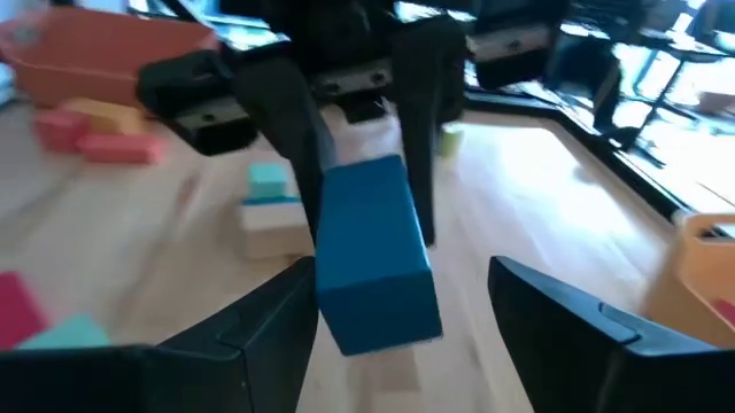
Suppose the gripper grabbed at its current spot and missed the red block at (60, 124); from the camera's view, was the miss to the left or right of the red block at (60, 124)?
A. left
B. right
B.
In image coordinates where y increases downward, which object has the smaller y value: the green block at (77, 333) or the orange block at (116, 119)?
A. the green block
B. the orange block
B.
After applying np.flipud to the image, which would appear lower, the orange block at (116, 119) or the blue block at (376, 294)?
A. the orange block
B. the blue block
A.
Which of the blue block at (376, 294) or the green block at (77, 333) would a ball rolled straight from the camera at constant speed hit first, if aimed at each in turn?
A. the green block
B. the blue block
B.
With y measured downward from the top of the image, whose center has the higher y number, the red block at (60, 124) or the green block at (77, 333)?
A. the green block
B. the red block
A.
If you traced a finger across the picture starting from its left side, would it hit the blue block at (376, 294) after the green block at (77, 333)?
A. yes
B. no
A.
